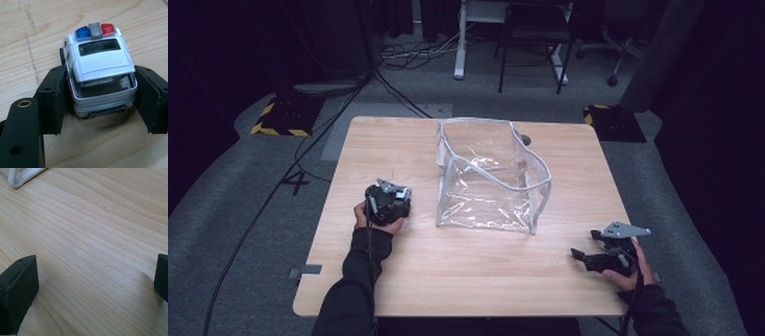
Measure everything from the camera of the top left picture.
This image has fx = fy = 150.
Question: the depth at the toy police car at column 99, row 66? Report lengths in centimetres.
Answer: roughly 8.3 cm

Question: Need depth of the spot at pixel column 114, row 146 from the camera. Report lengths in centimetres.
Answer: roughly 9.3 cm

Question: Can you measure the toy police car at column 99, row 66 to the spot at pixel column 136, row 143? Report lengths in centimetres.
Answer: roughly 5.4 cm

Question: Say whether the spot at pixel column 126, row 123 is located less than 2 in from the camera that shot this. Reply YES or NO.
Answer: NO

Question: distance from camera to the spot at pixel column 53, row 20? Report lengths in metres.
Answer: roughly 0.144 m

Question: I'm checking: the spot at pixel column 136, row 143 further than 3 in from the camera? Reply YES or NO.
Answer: YES

